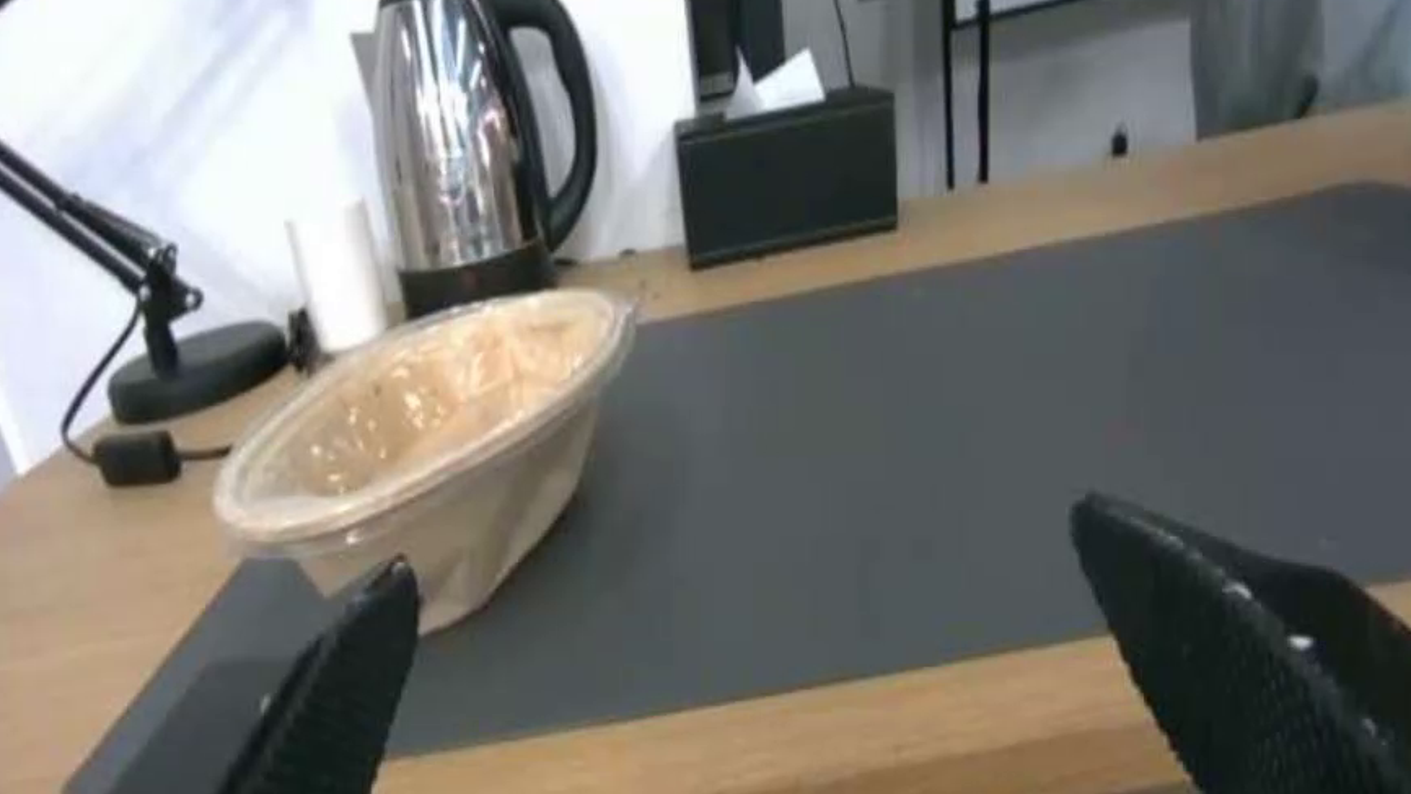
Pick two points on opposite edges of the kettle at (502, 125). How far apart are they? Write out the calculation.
True size ≈ 20.1 cm
Edge pixels: (376, 145), (594, 112)
Size in the image = √((594 - 376)² + (145 - 112)²) = 220 px
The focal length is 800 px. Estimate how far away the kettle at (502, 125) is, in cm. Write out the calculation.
Distance = focal length × true size / size in the image = 800 × 20.1 / 220 = 73.1 cm
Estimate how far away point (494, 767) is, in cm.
25.2
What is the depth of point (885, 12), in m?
2.72
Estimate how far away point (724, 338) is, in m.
0.56
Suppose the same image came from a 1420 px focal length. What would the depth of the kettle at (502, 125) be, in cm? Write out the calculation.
Distance = focal length × true size / size in the image = 1420 × 20.1 / 220 = 129.7 cm
